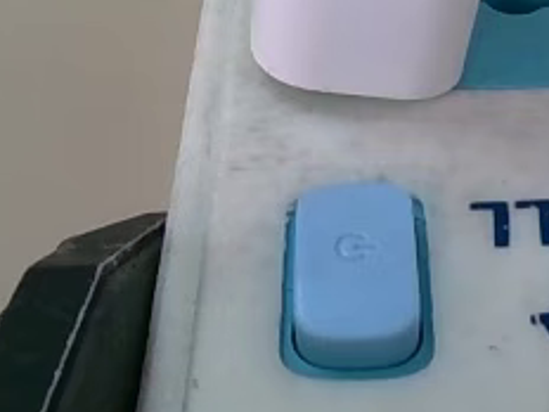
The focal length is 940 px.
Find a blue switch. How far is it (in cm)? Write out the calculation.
Pixel: (349, 275)
Opposite edges: (282, 279), (427, 279)
Span in the image = 427 − 282 = 145 px
Real span ≈ 1.2 cm
Depth = focal length × real span / span in the image = 940 × 1.2 / 145 = 7.8 cm
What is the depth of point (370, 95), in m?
0.097
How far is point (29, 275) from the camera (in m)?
0.076
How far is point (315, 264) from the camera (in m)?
0.080
